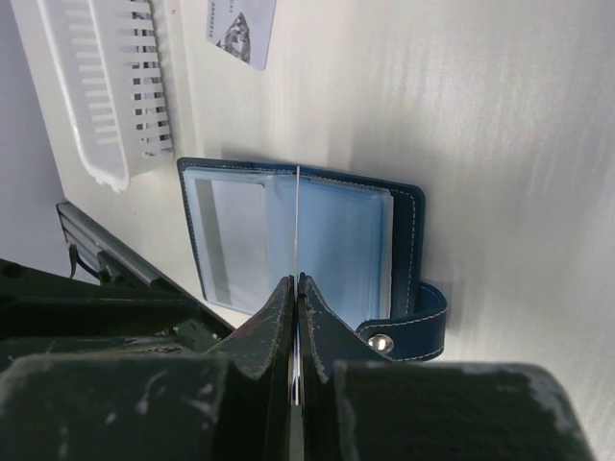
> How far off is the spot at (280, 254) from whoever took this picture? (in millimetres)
208 millimetres
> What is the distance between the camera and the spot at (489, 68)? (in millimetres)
118 millimetres
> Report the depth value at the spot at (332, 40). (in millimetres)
156 millimetres
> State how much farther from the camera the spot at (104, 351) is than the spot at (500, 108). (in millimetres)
32 millimetres
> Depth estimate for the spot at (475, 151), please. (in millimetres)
128 millimetres
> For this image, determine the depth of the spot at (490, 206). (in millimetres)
130 millimetres
